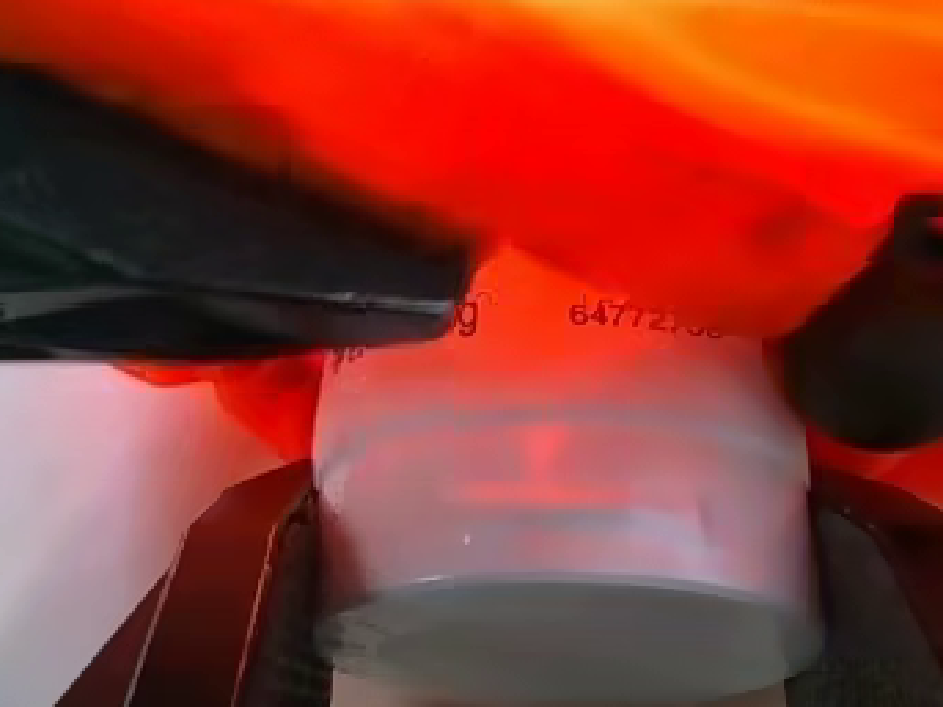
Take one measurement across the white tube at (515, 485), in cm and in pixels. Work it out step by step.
Physical span ≈ 3.7 cm
Edges: (317, 485), (809, 485)
Span in the image = 809 - 317 = 492 px
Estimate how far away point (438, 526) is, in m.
0.07
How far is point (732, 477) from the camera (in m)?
0.08
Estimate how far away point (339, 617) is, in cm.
7.9
